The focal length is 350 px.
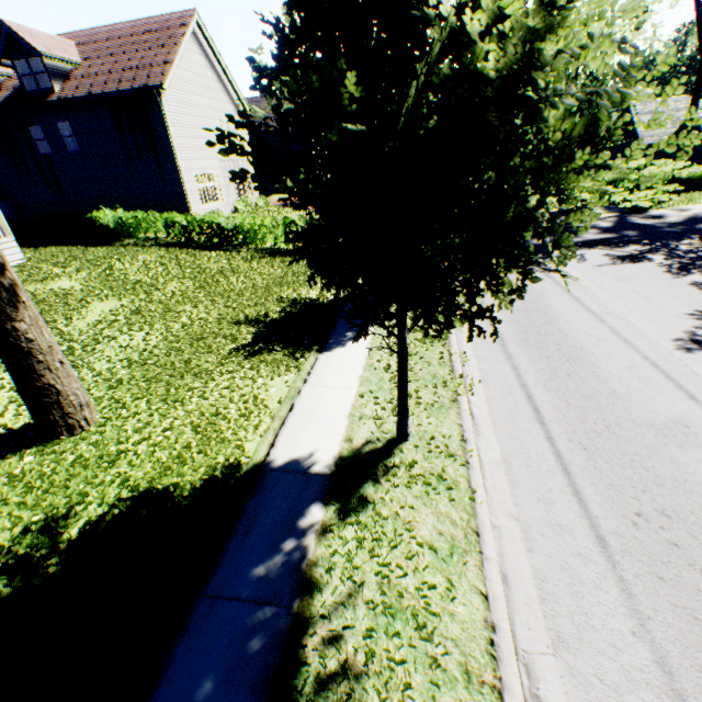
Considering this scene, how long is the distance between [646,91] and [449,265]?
5.72ft

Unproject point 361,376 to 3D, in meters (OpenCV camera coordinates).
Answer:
(0.22, 0.55, 7.47)

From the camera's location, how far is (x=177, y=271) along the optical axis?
545 inches

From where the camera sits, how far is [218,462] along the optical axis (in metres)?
5.56

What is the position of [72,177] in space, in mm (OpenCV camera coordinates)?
(-17156, -10727, 21656)

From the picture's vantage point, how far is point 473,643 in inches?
128

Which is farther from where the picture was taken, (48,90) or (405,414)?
(48,90)

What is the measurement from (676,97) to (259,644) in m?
59.4

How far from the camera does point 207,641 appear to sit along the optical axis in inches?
136

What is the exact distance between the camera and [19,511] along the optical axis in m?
4.73

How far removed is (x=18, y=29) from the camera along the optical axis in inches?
723

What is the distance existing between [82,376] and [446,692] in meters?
8.25

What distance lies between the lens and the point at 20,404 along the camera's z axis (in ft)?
21.5

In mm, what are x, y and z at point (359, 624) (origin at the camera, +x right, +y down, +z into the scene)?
(81, 2701, 3465)

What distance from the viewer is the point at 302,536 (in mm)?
4344

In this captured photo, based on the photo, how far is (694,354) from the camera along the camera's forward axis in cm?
738

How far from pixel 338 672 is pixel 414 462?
2.64m

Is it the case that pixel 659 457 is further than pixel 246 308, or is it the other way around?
pixel 246 308

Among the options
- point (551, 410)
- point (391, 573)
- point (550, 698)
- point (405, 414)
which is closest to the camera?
point (550, 698)

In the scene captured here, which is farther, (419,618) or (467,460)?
(467,460)

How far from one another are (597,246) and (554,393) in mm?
12633

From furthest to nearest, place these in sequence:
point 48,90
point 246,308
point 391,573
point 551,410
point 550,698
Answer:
point 48,90 → point 246,308 → point 551,410 → point 391,573 → point 550,698

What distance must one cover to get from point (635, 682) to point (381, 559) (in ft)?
7.78
